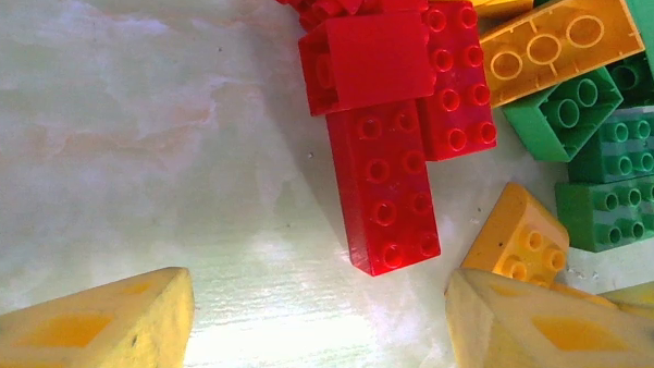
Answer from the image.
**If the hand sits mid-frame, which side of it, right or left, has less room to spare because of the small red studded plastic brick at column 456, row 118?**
right

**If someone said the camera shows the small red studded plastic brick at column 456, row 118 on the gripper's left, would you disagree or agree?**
disagree

